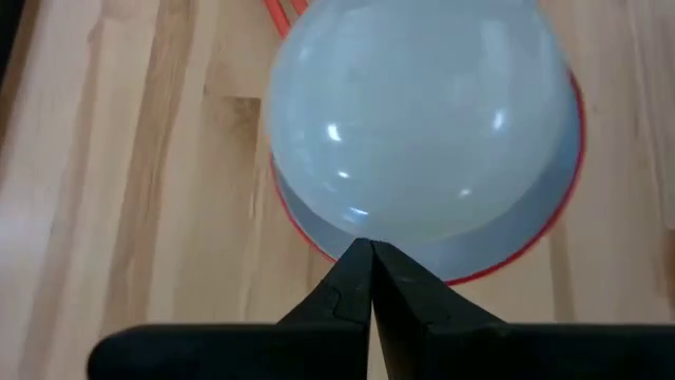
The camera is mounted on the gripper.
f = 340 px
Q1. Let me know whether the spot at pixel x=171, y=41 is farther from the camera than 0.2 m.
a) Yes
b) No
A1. a

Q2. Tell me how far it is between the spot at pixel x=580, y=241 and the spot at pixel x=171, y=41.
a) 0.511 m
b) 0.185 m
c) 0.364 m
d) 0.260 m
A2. c

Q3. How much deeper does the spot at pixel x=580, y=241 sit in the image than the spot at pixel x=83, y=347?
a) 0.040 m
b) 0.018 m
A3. a

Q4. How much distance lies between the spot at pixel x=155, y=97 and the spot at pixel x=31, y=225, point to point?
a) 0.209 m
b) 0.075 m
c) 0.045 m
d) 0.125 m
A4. d

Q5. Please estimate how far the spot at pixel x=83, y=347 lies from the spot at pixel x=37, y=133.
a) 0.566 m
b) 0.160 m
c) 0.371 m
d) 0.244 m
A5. b

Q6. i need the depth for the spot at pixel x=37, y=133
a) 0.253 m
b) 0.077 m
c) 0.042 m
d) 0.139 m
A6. a

